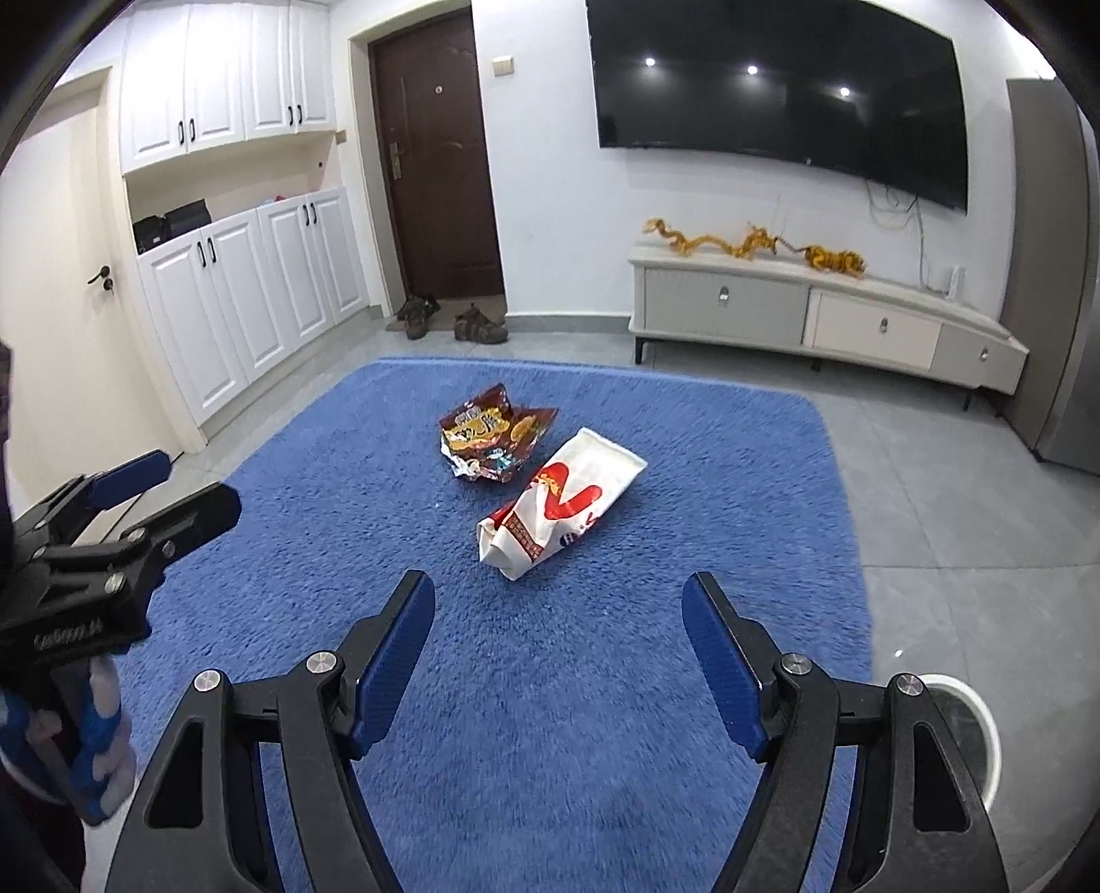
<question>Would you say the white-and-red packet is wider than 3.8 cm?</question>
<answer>yes</answer>
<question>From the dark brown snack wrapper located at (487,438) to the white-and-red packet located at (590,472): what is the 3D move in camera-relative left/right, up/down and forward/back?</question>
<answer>right: 8.6 cm / down: 3.0 cm / back: 7.7 cm</answer>
